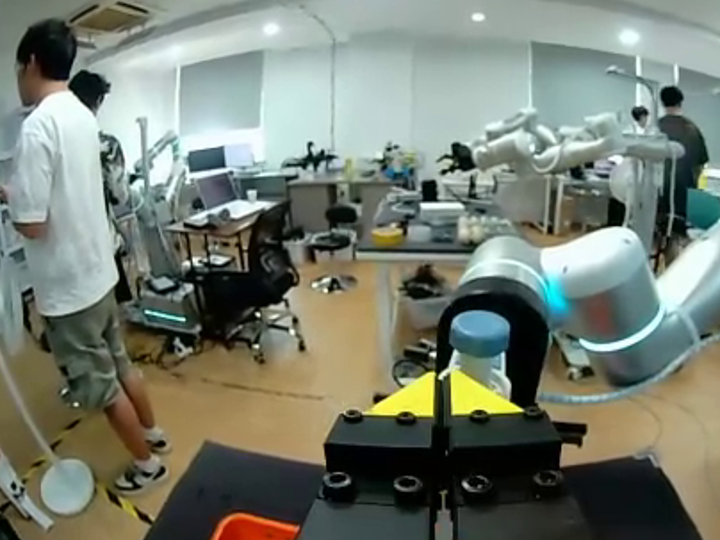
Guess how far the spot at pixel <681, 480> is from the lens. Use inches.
35.7 inches
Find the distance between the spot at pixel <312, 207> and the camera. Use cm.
386.5 centimeters
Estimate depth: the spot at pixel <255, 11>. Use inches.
118.9 inches
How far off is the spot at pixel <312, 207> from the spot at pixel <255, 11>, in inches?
84.1 inches
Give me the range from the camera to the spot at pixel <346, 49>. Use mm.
4410 millimeters
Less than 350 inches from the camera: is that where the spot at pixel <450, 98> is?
yes
